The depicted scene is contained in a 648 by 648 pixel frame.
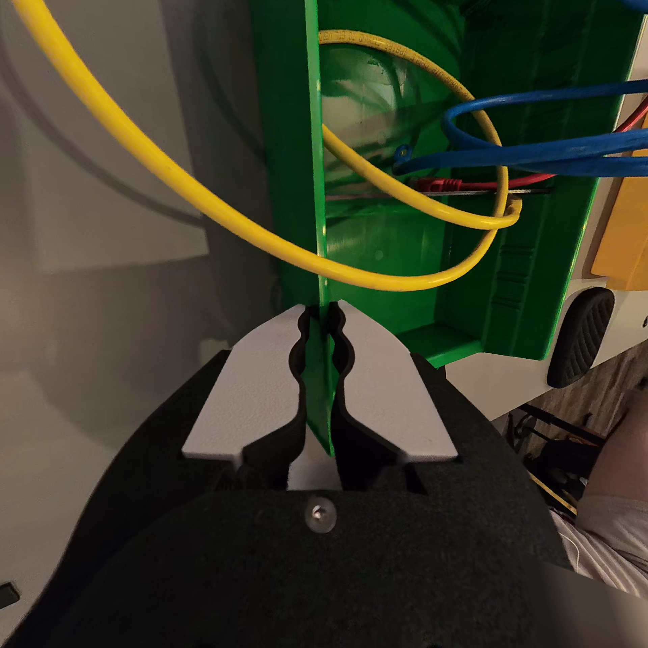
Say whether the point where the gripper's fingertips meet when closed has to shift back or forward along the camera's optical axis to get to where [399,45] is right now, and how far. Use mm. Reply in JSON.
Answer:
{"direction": "forward", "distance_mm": 36}

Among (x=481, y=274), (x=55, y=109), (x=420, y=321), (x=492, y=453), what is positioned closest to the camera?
(x=492, y=453)

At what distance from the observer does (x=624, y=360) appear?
2846 mm

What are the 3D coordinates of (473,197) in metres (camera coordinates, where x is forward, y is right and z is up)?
(0.238, 0.130, 0.110)

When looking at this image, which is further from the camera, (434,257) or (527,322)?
(434,257)

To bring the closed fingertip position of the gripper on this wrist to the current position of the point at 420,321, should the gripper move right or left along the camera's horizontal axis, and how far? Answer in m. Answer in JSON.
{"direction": "right", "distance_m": 0.102}

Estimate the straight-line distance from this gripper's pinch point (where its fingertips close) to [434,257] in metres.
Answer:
0.174

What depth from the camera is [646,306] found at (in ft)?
2.000

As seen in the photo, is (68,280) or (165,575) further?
(68,280)

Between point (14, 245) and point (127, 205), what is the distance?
0.057m

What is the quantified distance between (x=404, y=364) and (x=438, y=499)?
0.041 metres

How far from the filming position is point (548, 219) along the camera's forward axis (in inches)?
8.13

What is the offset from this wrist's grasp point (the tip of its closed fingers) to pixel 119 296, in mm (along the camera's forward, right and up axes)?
(26, -127, 9)

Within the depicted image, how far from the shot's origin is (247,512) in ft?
0.162

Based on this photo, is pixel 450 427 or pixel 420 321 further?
pixel 420 321

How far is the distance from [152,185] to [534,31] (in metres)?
0.273

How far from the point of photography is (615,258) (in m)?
0.413

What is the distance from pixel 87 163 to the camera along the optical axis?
145 millimetres

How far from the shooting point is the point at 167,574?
0.138 ft

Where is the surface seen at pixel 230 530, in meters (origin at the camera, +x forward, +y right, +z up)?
(0.047, -0.016, -0.036)

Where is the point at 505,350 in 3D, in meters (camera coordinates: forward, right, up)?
(0.250, 0.167, -0.024)

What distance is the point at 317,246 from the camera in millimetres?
118

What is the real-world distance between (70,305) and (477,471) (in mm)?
214

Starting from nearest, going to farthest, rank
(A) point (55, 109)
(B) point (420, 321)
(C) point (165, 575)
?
(C) point (165, 575), (A) point (55, 109), (B) point (420, 321)

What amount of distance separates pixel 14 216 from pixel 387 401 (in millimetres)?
202

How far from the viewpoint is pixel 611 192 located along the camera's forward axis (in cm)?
39.4

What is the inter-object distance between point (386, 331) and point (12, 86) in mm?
204
